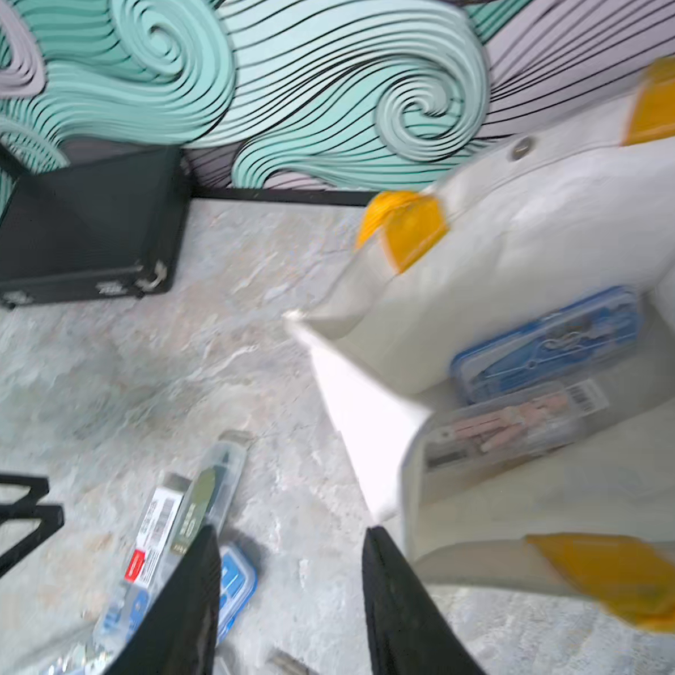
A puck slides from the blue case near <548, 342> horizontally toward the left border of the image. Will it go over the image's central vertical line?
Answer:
yes
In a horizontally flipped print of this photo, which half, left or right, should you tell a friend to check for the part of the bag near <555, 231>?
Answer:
left
